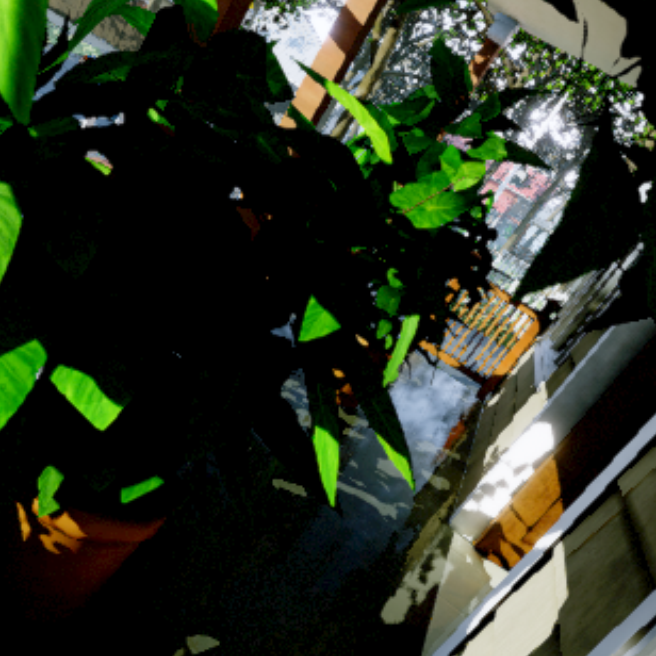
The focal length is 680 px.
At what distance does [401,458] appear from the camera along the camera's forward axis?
145cm

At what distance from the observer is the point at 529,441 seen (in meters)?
3.52

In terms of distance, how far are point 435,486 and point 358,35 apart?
2428mm

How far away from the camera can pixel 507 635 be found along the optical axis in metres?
1.78

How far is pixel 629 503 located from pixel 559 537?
30 cm

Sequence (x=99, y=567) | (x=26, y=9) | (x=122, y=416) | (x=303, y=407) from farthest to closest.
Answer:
(x=303, y=407)
(x=99, y=567)
(x=122, y=416)
(x=26, y=9)

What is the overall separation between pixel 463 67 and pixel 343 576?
98.4 inches

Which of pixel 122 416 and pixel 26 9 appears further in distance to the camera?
pixel 122 416

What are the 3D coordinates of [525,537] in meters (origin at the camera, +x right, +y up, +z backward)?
(0.96, -1.07, -3.54)

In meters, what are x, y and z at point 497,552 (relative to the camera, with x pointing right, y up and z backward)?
(0.84, -1.16, -3.56)

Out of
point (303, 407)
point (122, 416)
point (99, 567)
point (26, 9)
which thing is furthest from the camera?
point (303, 407)

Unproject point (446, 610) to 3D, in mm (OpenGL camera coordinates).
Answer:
(479, -1195, -2871)

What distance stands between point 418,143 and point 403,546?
196 centimetres

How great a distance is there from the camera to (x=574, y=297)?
245 inches

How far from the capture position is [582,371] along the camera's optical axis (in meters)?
3.43

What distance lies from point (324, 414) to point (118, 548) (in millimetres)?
706

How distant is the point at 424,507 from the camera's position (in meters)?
3.69

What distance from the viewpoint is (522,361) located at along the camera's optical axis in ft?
20.5

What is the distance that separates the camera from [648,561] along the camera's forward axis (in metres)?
1.39

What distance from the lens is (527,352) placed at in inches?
255

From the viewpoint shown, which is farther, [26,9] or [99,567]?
[99,567]

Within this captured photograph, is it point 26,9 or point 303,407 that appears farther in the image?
point 303,407

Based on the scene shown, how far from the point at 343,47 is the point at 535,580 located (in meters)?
2.48
